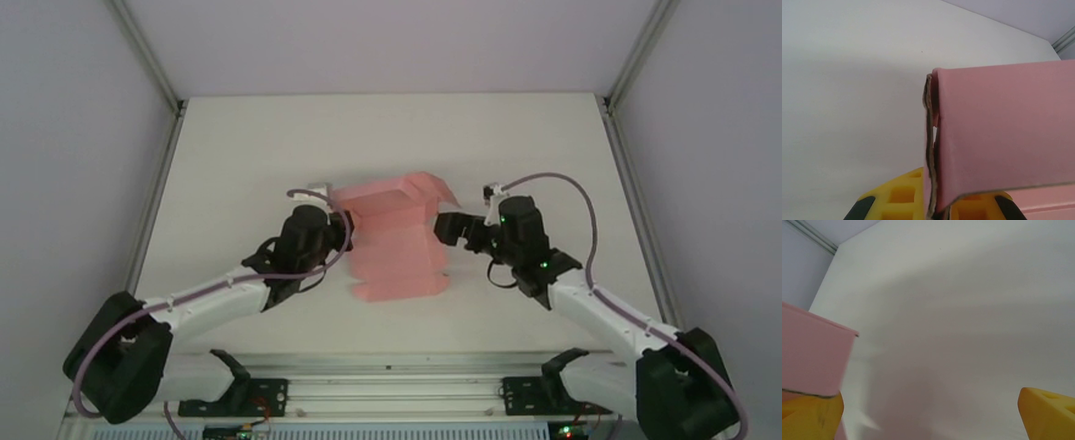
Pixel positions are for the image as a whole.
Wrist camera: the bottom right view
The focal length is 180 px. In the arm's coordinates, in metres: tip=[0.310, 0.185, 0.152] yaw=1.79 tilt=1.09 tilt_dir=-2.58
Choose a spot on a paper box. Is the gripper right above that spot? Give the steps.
Paper box: at (814, 357)
Going straight down, the gripper lands at: (1000, 415)
Gap right in the picture ≈ -0.032 m
Gap up in the picture ≈ 0.014 m
Picture right, in the arm's axes = (cos(yaw), sin(yaw)) = (cos(1.79), sin(1.79)) = (-0.217, 0.976)
Picture up, in the arm's axes = (-sin(yaw), cos(yaw)) = (-0.976, -0.217)
Move = gap right · picture right + gap up · picture up = -0.032 · (-0.217, 0.976) + 0.014 · (-0.976, -0.217) = (-0.007, -0.034) m
Goal = tip + move = (0.310, 0.185) + (-0.007, -0.034) = (0.303, 0.151) m
Distance to move = √((-0.007)² + (-0.034)²) = 0.035 m
Lined up (within 0.02 m)? 0.035 ≥ 0.02, so no
